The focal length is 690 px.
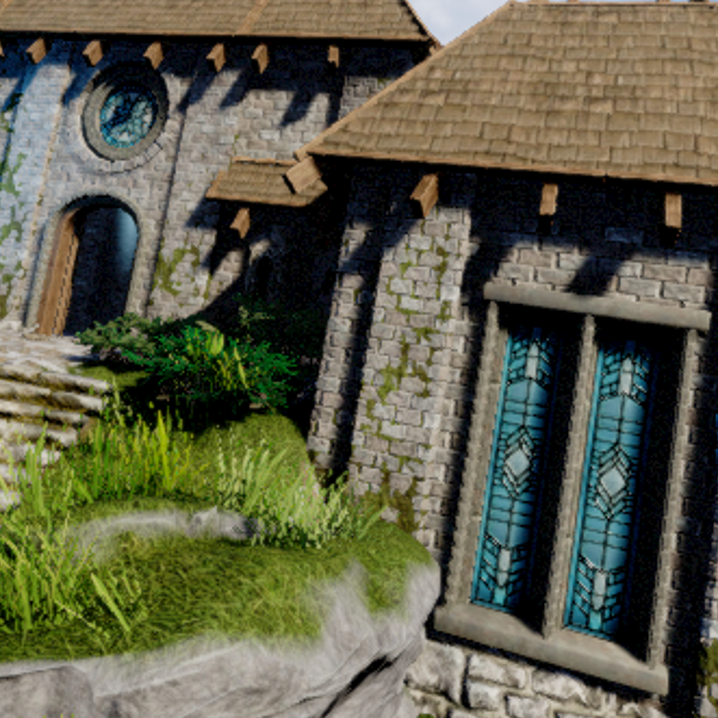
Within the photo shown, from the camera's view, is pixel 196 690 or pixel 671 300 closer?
pixel 196 690

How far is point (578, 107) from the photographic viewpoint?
8.43 metres

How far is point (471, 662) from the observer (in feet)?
26.3

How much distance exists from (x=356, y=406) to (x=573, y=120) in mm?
4274

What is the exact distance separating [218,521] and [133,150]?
9.59m

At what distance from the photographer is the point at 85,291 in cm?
1855

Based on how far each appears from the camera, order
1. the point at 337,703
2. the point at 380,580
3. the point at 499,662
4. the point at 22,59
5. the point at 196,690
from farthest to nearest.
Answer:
the point at 22,59, the point at 499,662, the point at 380,580, the point at 337,703, the point at 196,690

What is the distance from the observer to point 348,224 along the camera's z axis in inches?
344

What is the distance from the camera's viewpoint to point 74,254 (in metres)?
13.3

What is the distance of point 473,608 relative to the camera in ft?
27.3

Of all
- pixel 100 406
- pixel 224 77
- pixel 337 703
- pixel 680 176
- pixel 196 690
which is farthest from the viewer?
pixel 224 77

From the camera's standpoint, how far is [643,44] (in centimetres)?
912

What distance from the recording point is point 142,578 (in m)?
4.50

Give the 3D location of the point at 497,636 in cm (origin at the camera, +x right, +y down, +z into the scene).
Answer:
(143, 294, 806)

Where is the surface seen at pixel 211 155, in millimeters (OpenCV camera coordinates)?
(-2745, -3770, 12178)

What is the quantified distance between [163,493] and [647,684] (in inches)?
210

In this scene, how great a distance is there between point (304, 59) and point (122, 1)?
14.3ft

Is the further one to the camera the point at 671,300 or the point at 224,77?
the point at 224,77

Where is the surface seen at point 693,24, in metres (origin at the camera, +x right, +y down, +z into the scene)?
(4.39, -4.50, 9.32)

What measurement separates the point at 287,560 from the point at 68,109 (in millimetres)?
11503

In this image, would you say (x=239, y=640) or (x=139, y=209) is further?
(x=139, y=209)

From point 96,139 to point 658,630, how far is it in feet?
39.3

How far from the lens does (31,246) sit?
1288 cm
